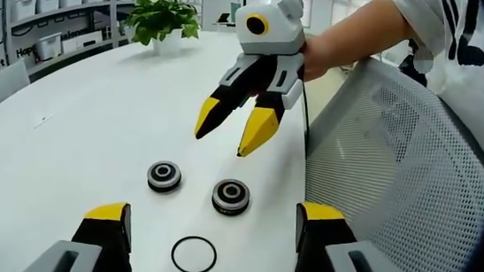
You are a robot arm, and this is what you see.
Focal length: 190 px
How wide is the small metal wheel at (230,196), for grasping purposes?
About 4.0 centimeters.

